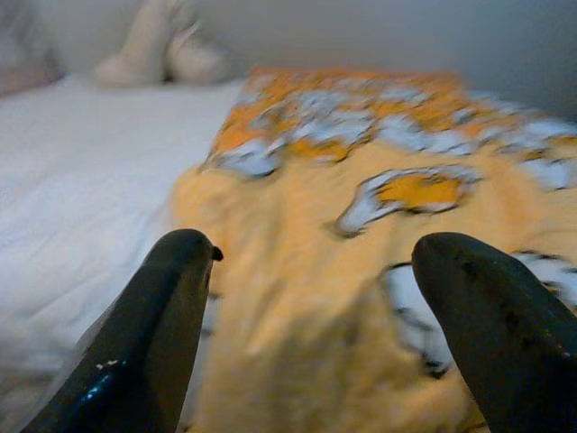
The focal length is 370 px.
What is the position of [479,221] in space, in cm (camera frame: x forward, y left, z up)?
(43.6, -22.8, -0.8)

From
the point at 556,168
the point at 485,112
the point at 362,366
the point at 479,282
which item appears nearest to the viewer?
the point at 479,282

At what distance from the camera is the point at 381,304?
34.5 cm

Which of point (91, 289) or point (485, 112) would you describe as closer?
point (91, 289)

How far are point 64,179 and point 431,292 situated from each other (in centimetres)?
65.8

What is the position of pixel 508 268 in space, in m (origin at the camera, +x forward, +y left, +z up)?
(0.074, -0.045, -0.011)

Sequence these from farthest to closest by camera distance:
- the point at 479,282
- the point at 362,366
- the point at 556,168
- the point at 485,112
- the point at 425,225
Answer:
the point at 485,112
the point at 556,168
the point at 425,225
the point at 362,366
the point at 479,282

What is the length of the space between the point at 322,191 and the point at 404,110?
1.713 feet

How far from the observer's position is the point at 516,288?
0.07m

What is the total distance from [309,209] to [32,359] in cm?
33.0

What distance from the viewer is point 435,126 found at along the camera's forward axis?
772mm

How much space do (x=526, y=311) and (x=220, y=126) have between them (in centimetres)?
83.2

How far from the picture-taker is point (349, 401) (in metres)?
0.35

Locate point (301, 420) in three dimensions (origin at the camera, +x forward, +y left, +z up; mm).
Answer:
(349, -13, -196)

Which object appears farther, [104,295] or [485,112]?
[485,112]

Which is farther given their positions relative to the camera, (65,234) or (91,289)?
(65,234)

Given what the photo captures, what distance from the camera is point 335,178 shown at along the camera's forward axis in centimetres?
54.6

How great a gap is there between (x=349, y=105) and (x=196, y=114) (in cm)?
39.6

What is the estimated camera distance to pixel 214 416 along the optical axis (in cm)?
32.4

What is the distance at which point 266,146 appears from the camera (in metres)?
0.66

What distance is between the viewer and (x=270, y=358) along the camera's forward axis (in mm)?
322

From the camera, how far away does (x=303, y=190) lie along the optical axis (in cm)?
50.3

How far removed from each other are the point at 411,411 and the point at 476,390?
0.30 meters
